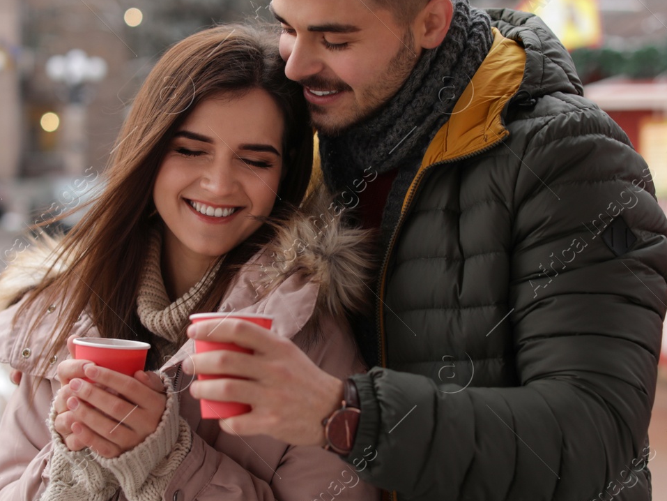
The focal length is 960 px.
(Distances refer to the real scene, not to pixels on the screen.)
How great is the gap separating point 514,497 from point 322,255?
0.60 m

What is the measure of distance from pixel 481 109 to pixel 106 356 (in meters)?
0.86

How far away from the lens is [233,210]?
81.3 inches

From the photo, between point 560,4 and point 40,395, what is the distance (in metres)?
8.48

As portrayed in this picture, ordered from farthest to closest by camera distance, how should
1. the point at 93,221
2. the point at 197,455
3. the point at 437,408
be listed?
the point at 93,221, the point at 197,455, the point at 437,408

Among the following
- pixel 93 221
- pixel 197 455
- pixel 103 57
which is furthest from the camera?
pixel 103 57

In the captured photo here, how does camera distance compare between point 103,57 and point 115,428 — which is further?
point 103,57

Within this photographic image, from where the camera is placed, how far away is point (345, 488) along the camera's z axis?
185 centimetres

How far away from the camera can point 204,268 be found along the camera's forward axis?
2.25 m

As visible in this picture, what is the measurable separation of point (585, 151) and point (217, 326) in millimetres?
808

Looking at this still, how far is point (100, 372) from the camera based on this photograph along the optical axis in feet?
5.37

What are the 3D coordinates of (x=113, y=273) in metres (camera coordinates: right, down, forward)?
(-0.51, 0.05, 2.20)

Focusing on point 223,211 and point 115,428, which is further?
point 223,211

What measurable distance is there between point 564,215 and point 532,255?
9 centimetres

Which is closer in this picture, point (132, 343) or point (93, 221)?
point (132, 343)

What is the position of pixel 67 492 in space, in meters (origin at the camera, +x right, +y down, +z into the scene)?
(-0.51, 0.46, 1.83)

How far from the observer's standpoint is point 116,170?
7.11 ft

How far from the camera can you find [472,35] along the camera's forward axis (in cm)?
206

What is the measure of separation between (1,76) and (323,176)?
1346 inches

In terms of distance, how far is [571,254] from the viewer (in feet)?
5.60

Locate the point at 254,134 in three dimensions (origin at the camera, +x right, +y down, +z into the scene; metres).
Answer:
(-0.17, -0.25, 2.06)

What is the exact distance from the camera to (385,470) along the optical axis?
4.89ft

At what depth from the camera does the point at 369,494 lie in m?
1.90
